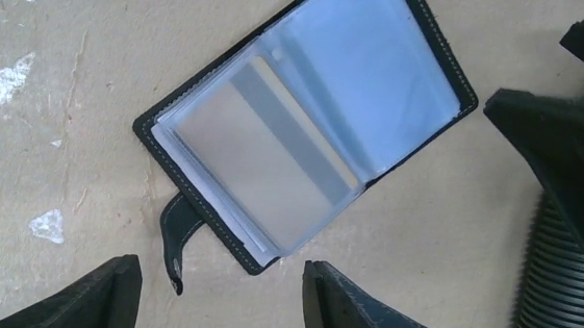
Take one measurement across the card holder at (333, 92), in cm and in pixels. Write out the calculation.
Physical size ≈ 17.8 cm
Edge pixels: (161, 226), (433, 20)
Size in pixels = √((433 - 161)² + (226 - 20)²) = 341 px
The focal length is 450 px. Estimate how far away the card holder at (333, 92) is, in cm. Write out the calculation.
Distance = focal length · physical size / size in pixels = 450 · 17.8 / 341 = 23.5 cm
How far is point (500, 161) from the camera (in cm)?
26.9
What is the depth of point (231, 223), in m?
0.237
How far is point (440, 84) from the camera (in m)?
0.239
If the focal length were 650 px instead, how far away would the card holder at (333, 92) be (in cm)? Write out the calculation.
Distance = focal length · physical size / size in pixels = 650 · 17.8 / 341 = 33.9 cm
